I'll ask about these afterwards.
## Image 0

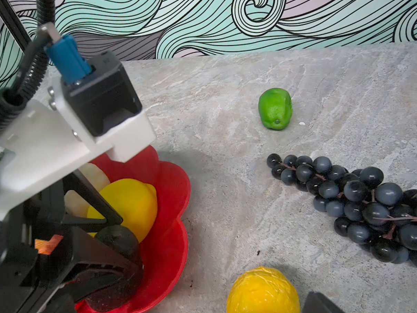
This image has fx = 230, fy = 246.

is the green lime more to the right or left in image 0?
right
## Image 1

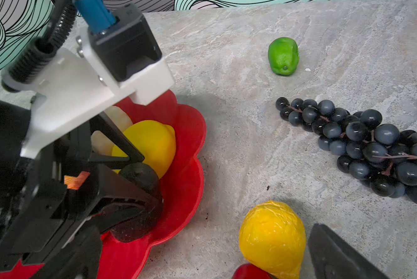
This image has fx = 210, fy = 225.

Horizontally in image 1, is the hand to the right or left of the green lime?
left
